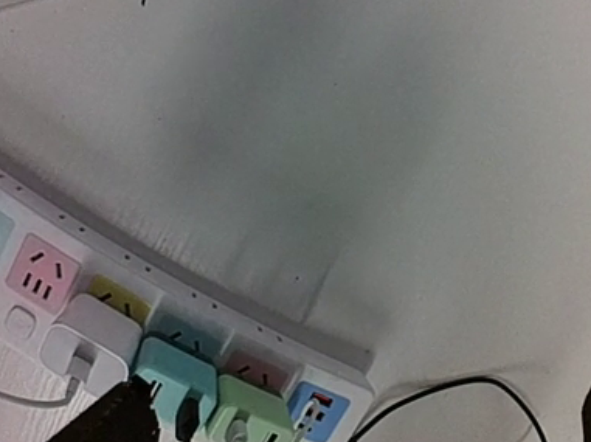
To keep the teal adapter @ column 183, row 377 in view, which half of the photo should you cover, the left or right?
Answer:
right
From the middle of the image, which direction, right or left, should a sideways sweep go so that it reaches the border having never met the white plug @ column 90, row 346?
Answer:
right
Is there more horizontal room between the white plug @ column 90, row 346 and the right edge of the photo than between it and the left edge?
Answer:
yes
